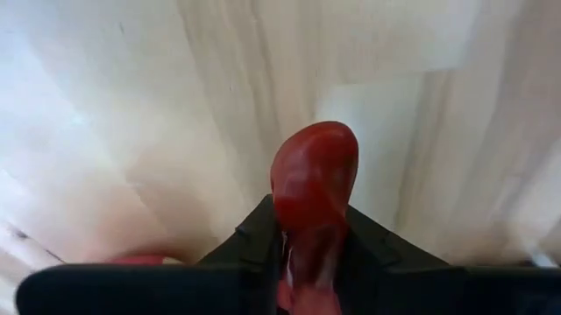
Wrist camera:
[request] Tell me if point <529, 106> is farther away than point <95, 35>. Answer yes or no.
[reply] yes
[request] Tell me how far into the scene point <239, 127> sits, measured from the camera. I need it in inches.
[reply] 4.5 inches
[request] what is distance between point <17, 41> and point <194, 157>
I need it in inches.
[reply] 2.6 inches
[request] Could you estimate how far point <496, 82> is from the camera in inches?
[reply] 4.2 inches
